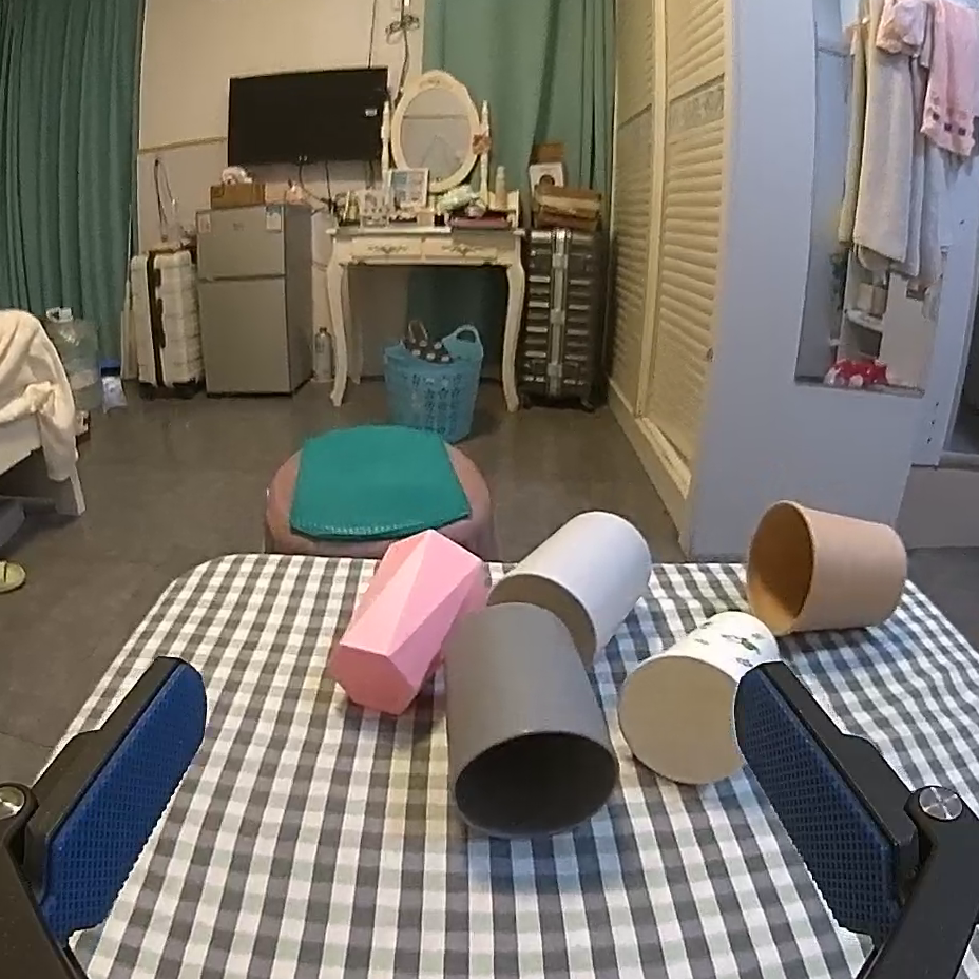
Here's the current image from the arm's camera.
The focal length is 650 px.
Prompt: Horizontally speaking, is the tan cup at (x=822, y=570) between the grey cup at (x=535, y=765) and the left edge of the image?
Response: No

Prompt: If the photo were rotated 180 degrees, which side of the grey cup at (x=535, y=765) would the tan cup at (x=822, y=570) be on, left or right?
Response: Left

